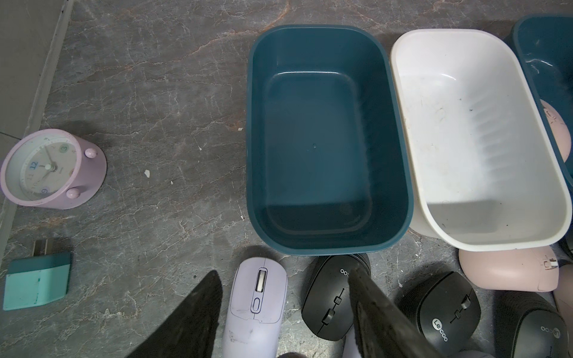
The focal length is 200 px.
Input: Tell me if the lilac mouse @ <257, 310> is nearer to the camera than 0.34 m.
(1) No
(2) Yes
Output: (2)
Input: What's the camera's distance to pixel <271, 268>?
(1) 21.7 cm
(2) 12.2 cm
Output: (1)
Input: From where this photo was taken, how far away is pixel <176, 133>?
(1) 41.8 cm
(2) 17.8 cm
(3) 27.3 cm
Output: (3)
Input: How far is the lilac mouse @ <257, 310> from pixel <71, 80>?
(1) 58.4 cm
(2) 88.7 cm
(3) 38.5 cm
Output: (3)
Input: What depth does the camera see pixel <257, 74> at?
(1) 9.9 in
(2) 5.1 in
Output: (1)
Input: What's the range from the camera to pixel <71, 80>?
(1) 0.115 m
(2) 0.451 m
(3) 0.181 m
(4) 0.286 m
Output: (4)
